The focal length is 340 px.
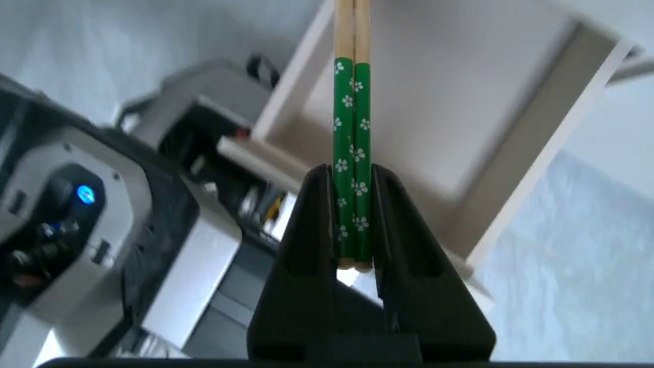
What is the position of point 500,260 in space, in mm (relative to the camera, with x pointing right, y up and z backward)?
(524, -228, -990)

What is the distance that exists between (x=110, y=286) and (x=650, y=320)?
4.443 feet

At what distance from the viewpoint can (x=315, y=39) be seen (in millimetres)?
419

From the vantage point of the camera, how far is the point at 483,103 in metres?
0.559

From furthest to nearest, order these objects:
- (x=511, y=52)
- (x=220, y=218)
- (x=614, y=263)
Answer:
(x=614, y=263) > (x=511, y=52) > (x=220, y=218)

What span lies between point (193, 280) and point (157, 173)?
4.75 inches

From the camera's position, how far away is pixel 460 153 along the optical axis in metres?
0.568

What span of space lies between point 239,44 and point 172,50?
21.1 cm

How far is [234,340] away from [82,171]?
23.9 centimetres

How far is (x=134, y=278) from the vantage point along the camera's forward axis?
1.194 feet

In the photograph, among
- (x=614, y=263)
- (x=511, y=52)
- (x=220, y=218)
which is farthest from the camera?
(x=614, y=263)

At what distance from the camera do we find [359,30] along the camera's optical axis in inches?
5.21

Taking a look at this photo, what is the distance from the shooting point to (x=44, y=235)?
352mm

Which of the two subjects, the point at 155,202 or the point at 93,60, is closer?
the point at 155,202

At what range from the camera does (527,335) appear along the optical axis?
1034 millimetres

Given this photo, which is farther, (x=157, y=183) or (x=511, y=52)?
(x=511, y=52)

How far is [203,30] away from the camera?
3.126ft

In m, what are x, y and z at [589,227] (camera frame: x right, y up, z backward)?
(0.742, -0.122, -0.926)

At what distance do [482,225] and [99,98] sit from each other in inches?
45.61

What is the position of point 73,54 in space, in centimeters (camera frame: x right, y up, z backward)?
(-78.7, 40.4, -103.5)

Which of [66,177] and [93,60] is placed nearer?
[66,177]

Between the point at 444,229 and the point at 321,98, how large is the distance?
1.011ft

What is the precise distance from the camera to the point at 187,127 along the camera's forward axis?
76.6cm
